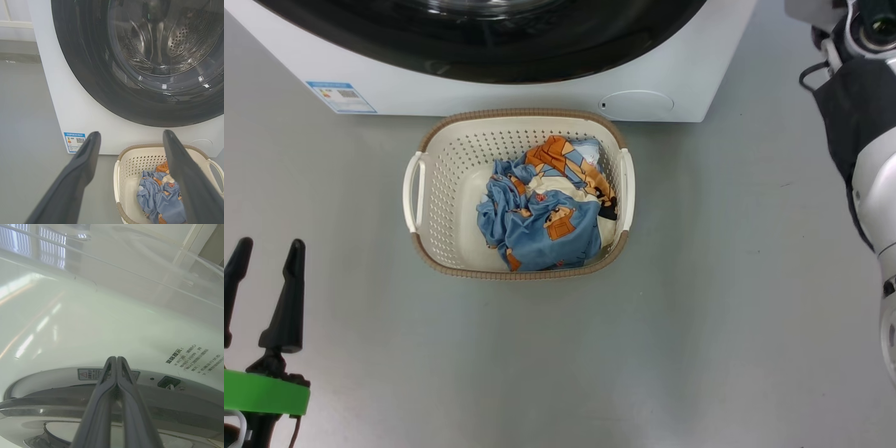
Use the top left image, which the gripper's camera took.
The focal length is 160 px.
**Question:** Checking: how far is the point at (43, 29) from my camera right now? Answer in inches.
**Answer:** 12.9 inches.

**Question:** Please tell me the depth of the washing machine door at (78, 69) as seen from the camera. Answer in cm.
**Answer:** 35.1 centimeters.

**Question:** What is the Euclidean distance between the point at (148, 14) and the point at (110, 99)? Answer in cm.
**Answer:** 21.0 centimeters.

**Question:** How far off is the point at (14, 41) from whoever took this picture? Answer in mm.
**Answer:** 1171 millimeters.

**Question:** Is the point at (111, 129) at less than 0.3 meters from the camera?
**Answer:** No.

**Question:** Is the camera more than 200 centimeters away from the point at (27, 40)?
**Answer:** No.

